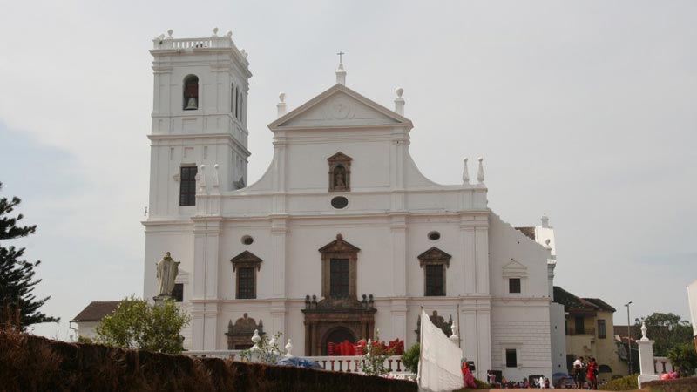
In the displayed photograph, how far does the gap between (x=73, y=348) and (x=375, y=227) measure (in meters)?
39.6

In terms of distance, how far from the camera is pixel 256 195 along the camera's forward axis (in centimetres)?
4981

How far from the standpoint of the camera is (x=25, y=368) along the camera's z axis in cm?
866

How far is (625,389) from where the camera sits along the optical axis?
105 ft

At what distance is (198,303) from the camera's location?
48.6 metres

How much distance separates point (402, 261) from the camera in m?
48.1

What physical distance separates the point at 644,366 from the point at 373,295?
59.5 ft

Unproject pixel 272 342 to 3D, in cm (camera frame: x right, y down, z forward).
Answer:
(-366, 706, 4903)

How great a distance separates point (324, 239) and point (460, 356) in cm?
1585

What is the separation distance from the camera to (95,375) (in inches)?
385

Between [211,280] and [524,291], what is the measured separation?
14979mm

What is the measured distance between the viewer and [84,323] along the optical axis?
226ft

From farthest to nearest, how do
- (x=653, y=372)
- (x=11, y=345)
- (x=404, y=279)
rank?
1. (x=404, y=279)
2. (x=653, y=372)
3. (x=11, y=345)

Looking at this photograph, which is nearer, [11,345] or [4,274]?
[11,345]

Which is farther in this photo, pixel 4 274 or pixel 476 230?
pixel 476 230

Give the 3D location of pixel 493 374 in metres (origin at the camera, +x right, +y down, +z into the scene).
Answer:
(6.63, 8.14, 46.59)

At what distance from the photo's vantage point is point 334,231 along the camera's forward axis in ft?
161

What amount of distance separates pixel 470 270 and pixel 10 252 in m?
20.6

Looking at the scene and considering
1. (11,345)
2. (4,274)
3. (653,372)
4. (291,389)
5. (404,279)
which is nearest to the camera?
(11,345)

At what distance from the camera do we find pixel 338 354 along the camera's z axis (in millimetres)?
44531

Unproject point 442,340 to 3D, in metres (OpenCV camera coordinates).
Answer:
(2.48, 3.82, 27.03)

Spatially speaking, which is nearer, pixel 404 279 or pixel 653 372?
pixel 653 372

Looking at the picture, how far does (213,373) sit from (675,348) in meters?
20.3
